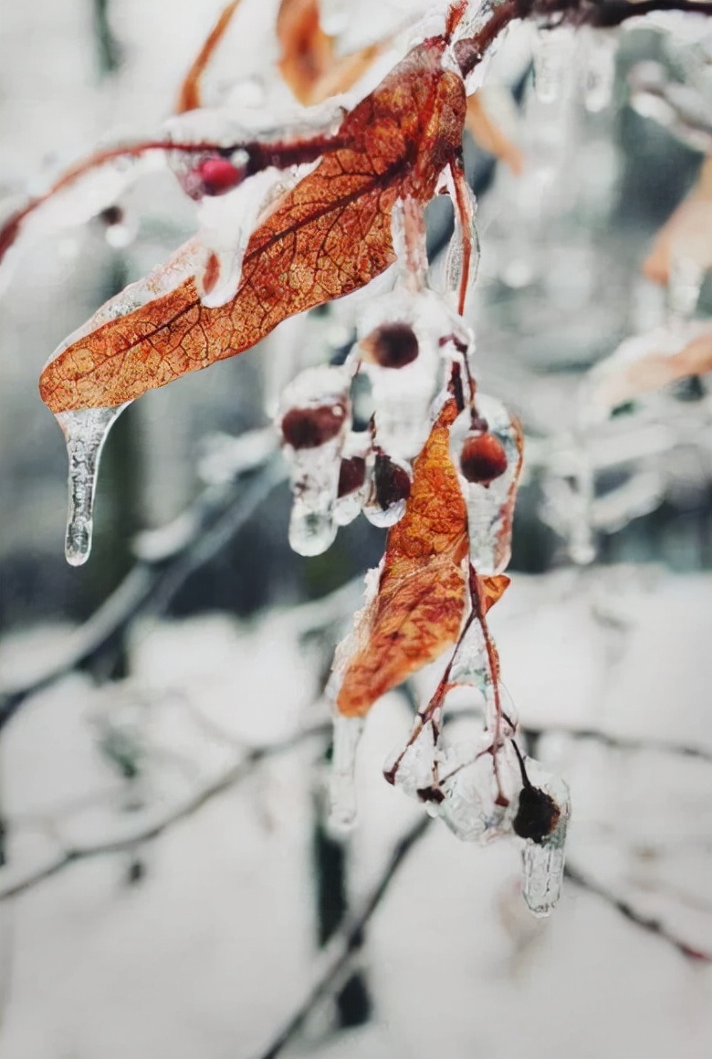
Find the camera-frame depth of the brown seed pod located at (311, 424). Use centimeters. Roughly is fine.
11 cm
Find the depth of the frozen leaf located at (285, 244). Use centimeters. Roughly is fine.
12 cm
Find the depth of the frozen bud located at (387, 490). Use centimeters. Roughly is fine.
13 cm
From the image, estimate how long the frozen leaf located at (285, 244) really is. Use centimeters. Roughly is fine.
6 cm
